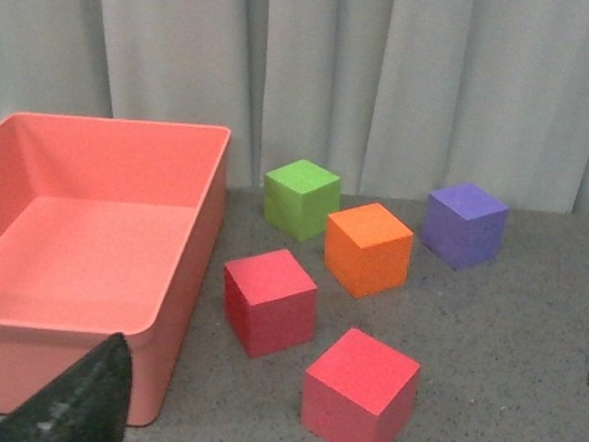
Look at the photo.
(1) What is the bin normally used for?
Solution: It is used for holding or storing things.
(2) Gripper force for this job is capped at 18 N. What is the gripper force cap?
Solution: 18 N
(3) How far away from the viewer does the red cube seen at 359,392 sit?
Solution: 15.1 in
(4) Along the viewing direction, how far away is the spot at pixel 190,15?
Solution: 25.1 in
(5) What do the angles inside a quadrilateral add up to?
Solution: 360 degrees
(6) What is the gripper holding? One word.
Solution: Nothing
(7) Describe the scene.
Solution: Several brightly coloured cubes sit on a speckled grey surface beside an empty pinkish-red bin. A pale grey curtain hangs behind them, and a dark shape shows at the lower left edge.
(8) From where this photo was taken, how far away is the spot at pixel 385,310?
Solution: 21.5 in
